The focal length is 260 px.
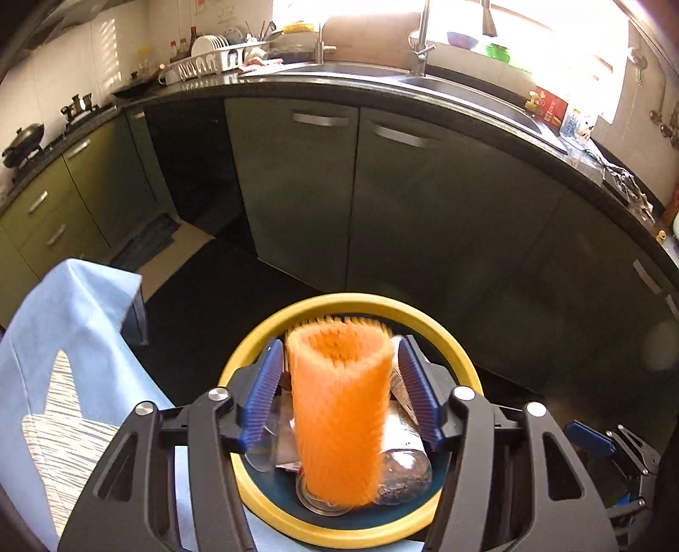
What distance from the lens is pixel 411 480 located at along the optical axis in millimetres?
164

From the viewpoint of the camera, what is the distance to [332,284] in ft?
2.96

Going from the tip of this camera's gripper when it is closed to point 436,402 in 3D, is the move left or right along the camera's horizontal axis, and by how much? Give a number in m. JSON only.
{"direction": "right", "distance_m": 0.032}

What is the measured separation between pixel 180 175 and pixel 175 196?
0.22m

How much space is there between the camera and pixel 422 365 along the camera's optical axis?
9.3 centimetres

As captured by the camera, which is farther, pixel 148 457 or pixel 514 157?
pixel 514 157

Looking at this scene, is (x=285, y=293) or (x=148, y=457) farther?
(x=285, y=293)

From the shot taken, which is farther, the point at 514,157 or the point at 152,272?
the point at 152,272

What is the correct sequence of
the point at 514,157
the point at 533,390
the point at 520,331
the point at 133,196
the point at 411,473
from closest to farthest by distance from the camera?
the point at 411,473
the point at 514,157
the point at 520,331
the point at 533,390
the point at 133,196

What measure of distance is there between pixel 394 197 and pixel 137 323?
0.57 m

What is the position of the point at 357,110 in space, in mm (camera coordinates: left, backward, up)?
(-40, -423, 324)

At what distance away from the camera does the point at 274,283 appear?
1040mm

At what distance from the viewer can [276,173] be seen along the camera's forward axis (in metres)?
0.66

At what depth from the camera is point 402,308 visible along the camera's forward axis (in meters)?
0.25

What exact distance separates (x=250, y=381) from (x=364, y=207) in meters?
0.56

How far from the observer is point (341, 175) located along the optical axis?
558 mm

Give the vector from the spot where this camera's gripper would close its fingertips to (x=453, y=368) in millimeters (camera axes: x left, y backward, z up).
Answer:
(-111, -90, -49)

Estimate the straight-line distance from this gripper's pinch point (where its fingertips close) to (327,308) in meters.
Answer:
0.13

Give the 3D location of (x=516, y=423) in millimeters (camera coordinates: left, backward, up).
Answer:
(-58, -60, -46)

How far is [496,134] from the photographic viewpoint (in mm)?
318

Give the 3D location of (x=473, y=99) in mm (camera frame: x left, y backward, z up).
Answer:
(-404, -556, 531)

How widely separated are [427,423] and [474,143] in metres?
0.45

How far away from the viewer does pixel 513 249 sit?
44.8cm

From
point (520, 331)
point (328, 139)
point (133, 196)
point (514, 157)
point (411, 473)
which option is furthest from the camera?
point (133, 196)

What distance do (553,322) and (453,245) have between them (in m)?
0.35

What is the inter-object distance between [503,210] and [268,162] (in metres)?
0.58

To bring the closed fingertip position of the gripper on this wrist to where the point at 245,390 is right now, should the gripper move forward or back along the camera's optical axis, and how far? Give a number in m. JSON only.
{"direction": "back", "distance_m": 0.050}
